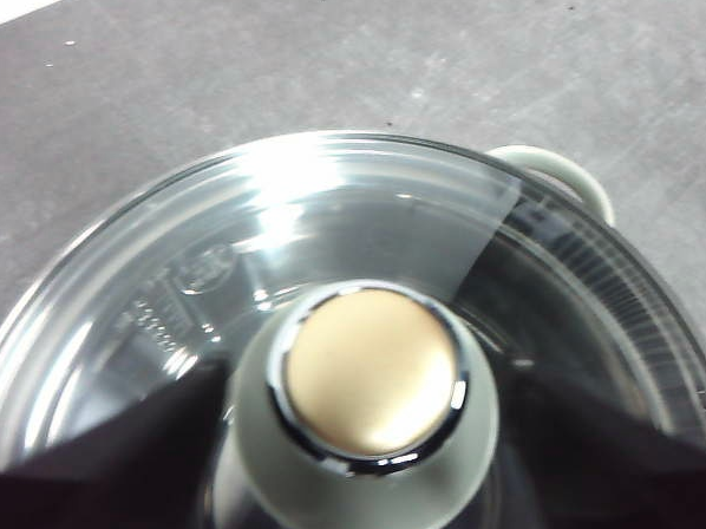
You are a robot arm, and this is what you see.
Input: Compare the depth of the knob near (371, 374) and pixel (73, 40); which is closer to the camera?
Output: The knob near (371, 374).
